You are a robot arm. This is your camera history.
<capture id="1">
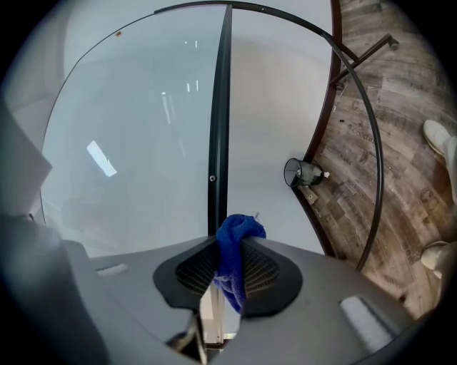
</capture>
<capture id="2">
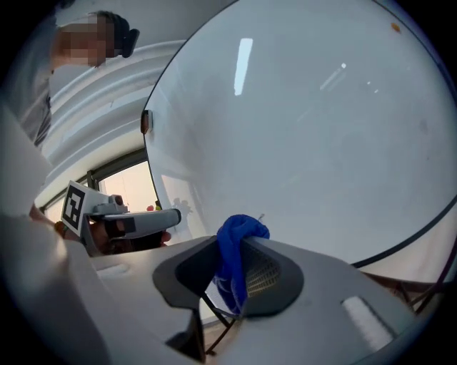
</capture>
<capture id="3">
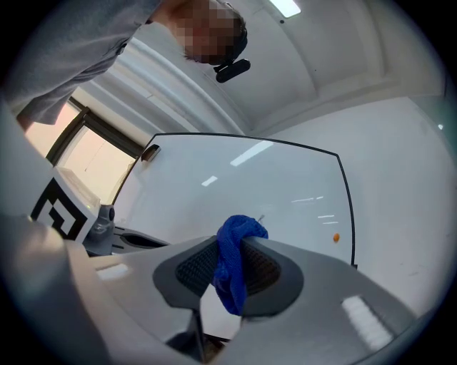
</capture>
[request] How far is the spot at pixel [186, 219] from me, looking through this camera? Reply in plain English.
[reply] The camera is separated from the spot at pixel [186, 219] by 38.6 centimeters.
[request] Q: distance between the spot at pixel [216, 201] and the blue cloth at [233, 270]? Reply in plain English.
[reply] The real-world distance between the spot at pixel [216, 201] and the blue cloth at [233, 270] is approximately 32.3 centimeters.
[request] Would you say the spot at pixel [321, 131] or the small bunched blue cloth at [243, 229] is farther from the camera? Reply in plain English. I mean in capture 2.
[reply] Out of the spot at pixel [321, 131] and the small bunched blue cloth at [243, 229], the one further from the camera is the spot at pixel [321, 131].
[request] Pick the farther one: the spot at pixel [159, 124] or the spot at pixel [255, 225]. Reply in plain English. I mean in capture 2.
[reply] Between the spot at pixel [159, 124] and the spot at pixel [255, 225], the one lying at greater depth is the spot at pixel [159, 124].
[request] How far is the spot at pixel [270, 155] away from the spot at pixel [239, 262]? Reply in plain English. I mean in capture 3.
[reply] The spot at pixel [270, 155] and the spot at pixel [239, 262] sit about 49.6 centimeters from each other.
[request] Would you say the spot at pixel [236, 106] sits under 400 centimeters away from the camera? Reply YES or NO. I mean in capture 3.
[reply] YES
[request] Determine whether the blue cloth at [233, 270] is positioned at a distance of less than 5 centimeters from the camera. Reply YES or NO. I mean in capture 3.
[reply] NO
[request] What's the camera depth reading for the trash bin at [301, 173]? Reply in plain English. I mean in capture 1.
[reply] The trash bin at [301, 173] sits 77.2 centimeters from the camera.
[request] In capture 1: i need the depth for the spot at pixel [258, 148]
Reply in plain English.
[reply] The estimated depth of the spot at pixel [258, 148] from the camera is 77.4 centimeters.
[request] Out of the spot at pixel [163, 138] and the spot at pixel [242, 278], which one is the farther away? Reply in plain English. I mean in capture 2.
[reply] Comparing the spot at pixel [242, 278] and the spot at pixel [163, 138], the more distant object is the spot at pixel [163, 138].
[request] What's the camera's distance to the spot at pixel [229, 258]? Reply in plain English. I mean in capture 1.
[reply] The distance between the lens and the spot at pixel [229, 258] is 9.4 centimeters.
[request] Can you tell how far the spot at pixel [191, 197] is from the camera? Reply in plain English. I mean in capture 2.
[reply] The spot at pixel [191, 197] has a depth from the camera of 33.7 centimeters.
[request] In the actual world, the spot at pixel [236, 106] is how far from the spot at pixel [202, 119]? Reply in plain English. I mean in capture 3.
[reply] The spot at pixel [236, 106] and the spot at pixel [202, 119] are 121.1 centimeters apart.
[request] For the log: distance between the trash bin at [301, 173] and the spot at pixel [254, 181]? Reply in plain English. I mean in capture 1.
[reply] The 3D distance between the trash bin at [301, 173] and the spot at pixel [254, 181] comes to 40.1 centimeters.
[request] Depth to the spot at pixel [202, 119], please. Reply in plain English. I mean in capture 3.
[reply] The z-distance from the camera to the spot at pixel [202, 119] is 82.2 centimeters.
